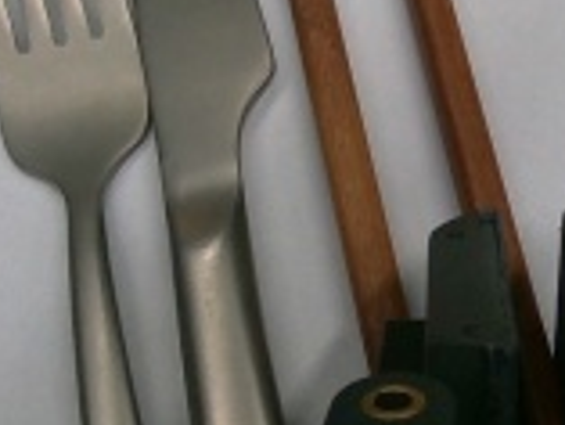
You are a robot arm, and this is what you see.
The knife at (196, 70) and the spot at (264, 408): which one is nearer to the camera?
the spot at (264, 408)
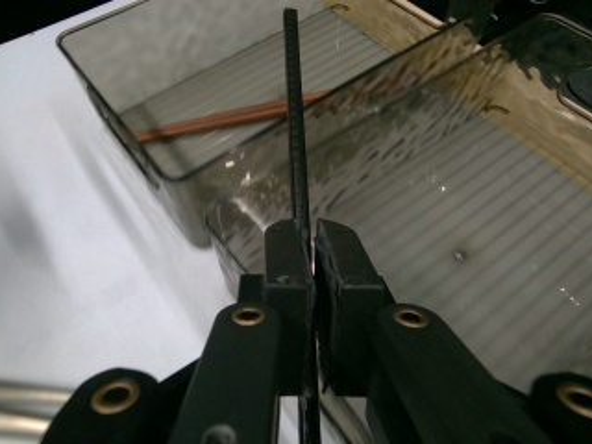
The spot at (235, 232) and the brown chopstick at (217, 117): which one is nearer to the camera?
the spot at (235, 232)
